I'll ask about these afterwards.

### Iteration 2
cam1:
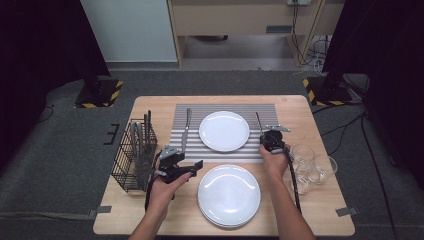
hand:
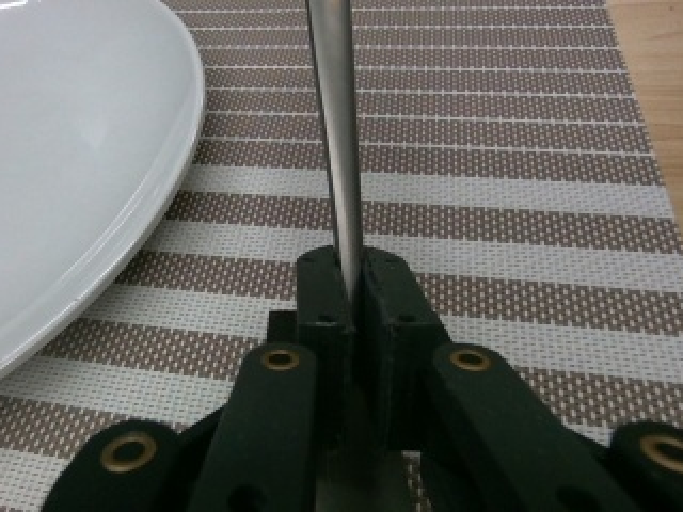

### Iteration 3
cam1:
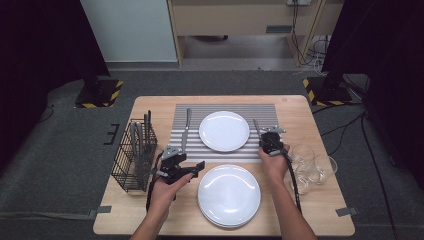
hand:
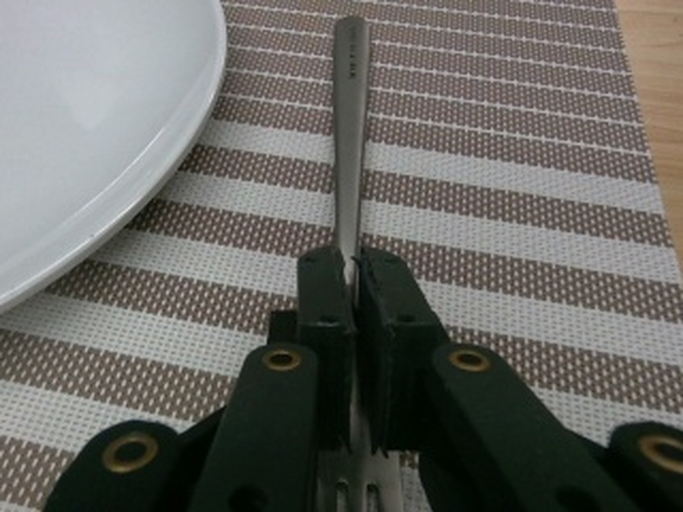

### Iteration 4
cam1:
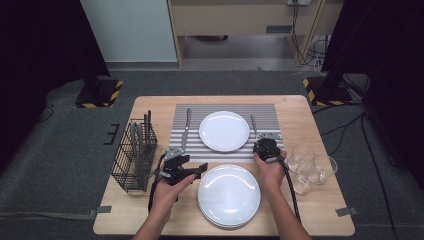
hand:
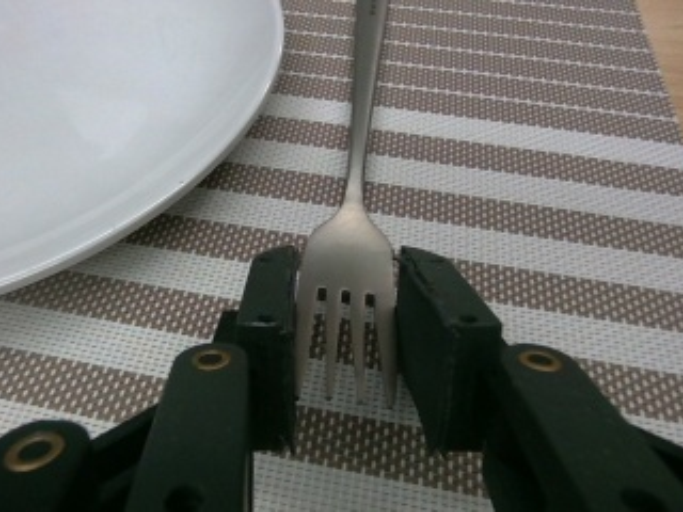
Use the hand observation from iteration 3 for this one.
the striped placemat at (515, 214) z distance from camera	5.3 inches
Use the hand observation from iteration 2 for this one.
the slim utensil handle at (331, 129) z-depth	3.4 inches
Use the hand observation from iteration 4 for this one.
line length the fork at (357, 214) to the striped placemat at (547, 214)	2.3 inches
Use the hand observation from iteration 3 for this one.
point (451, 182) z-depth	5.5 inches
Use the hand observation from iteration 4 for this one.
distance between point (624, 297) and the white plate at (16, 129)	7.1 inches
